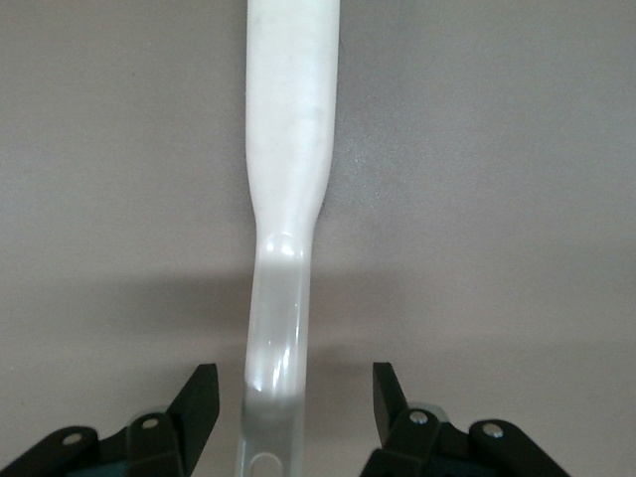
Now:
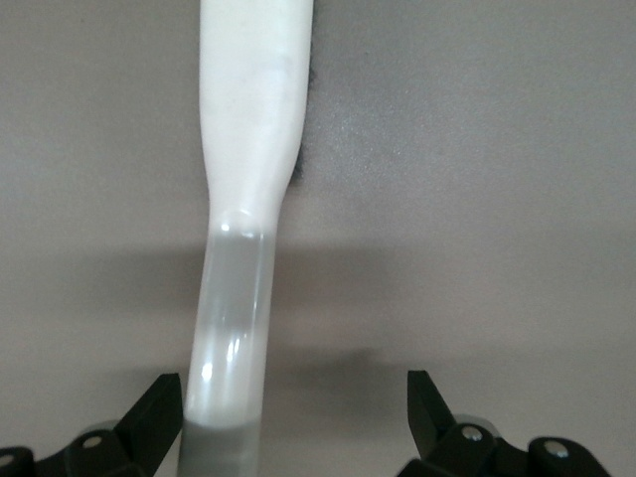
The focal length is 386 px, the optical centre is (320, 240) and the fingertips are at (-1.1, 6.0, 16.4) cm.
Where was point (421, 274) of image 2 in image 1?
[427, 285]
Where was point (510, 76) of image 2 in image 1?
[496, 114]
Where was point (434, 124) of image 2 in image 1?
[434, 156]
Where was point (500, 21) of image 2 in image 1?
[486, 69]
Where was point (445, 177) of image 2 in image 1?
[445, 200]
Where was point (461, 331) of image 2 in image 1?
[463, 334]
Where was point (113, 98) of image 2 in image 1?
[158, 139]
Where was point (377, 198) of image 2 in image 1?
[387, 219]
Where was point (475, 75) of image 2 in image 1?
[467, 114]
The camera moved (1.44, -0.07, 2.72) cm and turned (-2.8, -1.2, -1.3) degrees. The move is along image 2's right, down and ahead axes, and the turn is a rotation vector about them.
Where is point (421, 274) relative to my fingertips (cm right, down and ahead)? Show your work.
In image 1: (427, 285)
Lens distortion: small
Without the rotation = (427, 285) rotated by (2.8, 1.2, 1.3) degrees = (434, 269)
Shift in x = 434 − 421 = 13 px
Pixels from centre = 434 − 320 = 114 px
Depth = (focal length × move right − pixels from centre × move ahead) ÷ shift = (386 × 1.44 − 114 × 2.72) ÷ 13 = (555.84 − 310.08) ÷ 13 = 245.76 ÷ 13 = 18.9 cm
Right of the camera = (x − centre x) × depth ÷ focal length = (421 − 320) × 18.9 ÷ 386 = 4.9 cm
Down from the camera = (y − centre y) × depth ÷ focal length = (274 − 240) × 18.9 ÷ 386 = 1.7 cm
Offset = (right, down, depth) − fingertips = (4.9, 1.7, 18.9) − (-1.1, 6.0, 16.4) = (6.0, -4.3, 2.5) cm
If I closed now, would that point be between the fingertips? no
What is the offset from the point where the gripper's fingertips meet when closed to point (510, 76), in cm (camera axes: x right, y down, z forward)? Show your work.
In image 1: (496, 114)
Lens distortion: small
Without the rotation = (496, 114) rotated by (2.8, 1.2, 1.3) degrees = (512, 96)
Shift in y = 96 − 76 = 20 px
Pixels from centre = 96 − 240 = -144 px
Depth = (focal length × move down − pixels from centre × move ahead) ÷ shift = (386 × (-0.07) − (-144) × 2.72) ÷ 20 = (-27.02 − (-391.68)) ÷ 20 = 364.66 ÷ 20 = 18.2 cm
Right of the camera ≈ 9.1 cm
Down from the camera ≈ -7.8 cm
Offset = (right, down, depth) − fingertips = (9.1, -7.8, 18.2) − (-1.1, 6.0, 16.4) = (10.2, -13.8, 1.8) cm
If I closed now, would that point be between the fingertips? no
